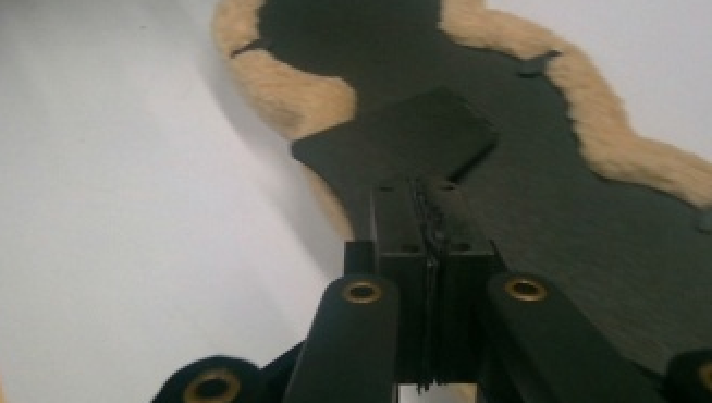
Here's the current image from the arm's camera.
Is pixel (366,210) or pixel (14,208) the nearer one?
pixel (366,210)
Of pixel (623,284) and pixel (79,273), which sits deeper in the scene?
pixel (79,273)
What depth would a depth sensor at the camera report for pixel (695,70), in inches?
8.9
